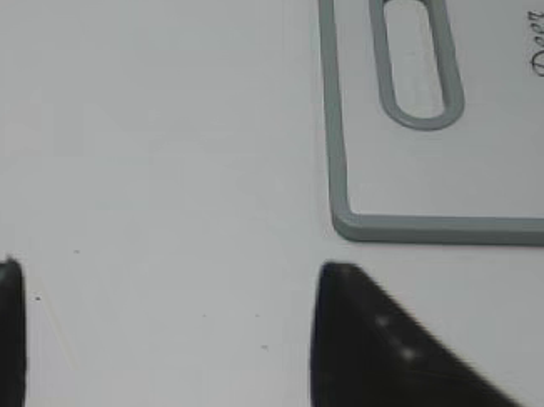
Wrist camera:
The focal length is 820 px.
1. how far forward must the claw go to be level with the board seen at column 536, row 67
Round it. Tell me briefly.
Around 0.31 meters forward.
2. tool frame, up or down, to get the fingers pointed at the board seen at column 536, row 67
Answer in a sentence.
Shift down.
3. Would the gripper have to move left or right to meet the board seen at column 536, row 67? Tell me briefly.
The board seen at column 536, row 67? right.
